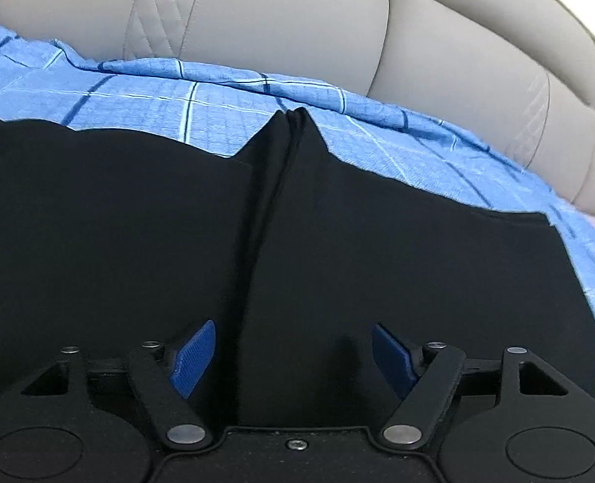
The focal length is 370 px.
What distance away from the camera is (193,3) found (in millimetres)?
400

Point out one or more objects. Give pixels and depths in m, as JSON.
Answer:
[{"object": "grey headboard", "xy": [298, 2], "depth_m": 0.438}]

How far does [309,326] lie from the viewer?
15.6 centimetres

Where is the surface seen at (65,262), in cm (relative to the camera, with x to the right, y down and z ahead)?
(-10.1, 0.9, 13.8)

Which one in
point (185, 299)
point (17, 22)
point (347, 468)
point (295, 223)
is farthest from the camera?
point (17, 22)

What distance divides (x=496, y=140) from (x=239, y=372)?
0.626 metres

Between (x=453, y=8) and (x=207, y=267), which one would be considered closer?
(x=207, y=267)

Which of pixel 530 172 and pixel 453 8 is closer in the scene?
pixel 453 8

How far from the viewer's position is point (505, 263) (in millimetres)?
246

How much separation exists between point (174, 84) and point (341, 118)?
0.203 meters

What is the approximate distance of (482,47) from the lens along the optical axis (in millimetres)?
518

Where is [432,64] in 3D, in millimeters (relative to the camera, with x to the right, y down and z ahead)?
(216, -283, 516)

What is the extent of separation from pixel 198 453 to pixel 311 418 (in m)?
0.082

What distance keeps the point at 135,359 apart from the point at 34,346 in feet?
0.198

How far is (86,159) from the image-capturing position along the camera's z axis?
18.0cm

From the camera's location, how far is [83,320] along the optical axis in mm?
126

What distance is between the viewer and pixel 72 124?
0.791 feet

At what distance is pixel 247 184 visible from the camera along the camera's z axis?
20.5 cm
